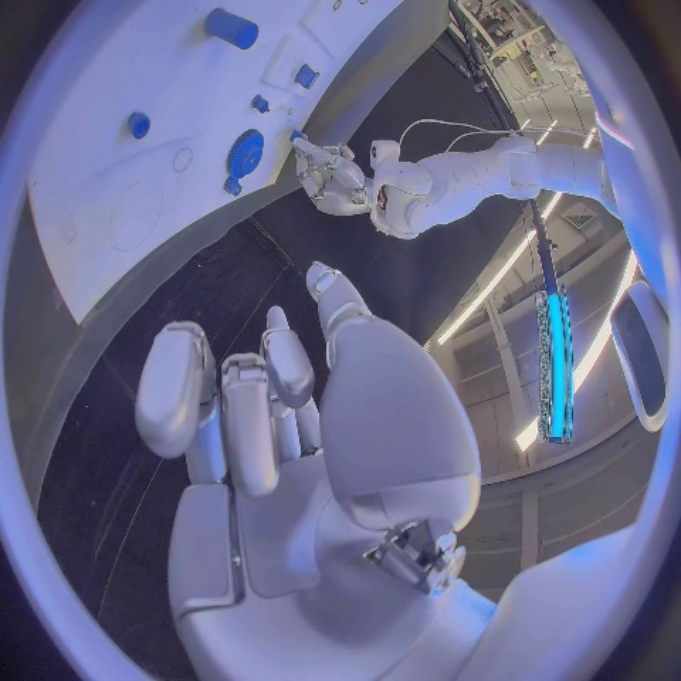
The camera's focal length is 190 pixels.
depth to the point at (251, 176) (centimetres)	26.3
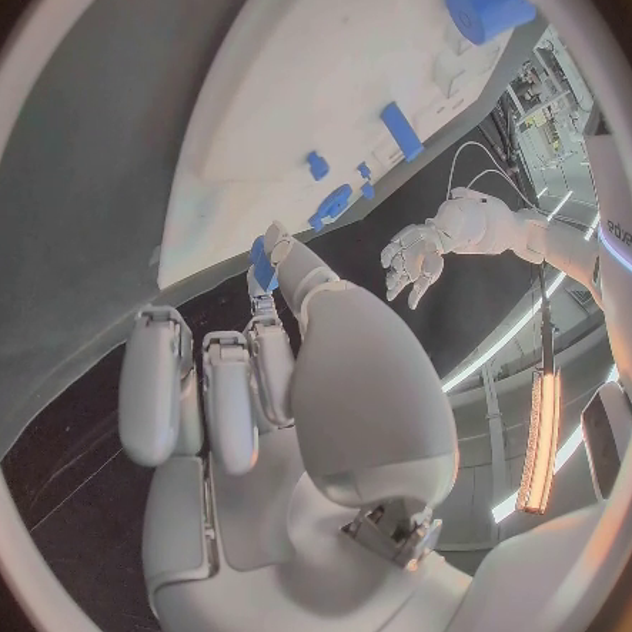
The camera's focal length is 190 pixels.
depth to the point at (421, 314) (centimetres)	113.4
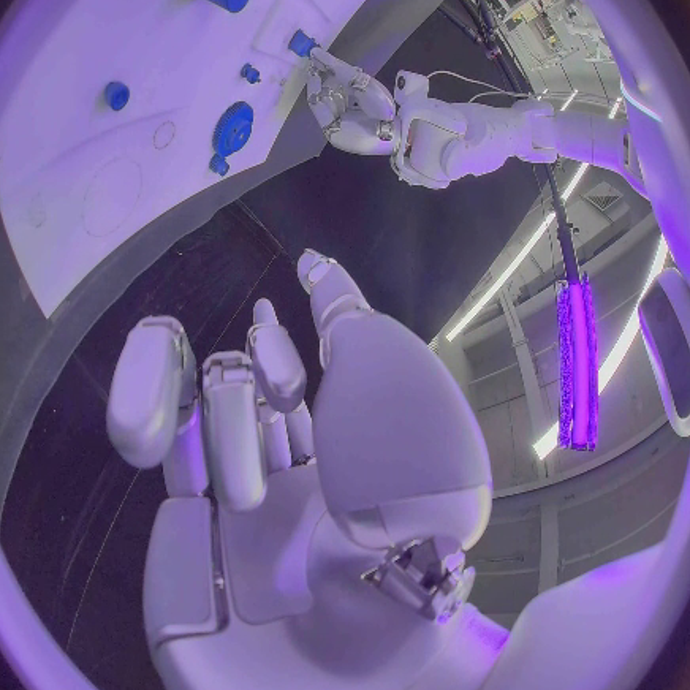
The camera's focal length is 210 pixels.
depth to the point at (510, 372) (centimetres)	233.1
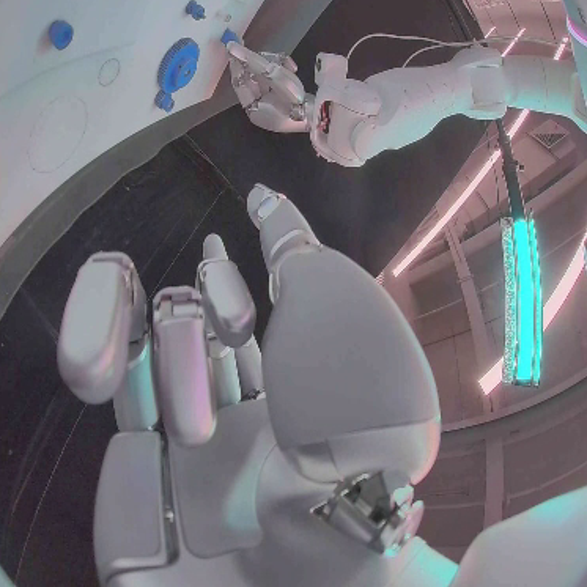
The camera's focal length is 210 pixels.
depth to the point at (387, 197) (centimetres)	112.7
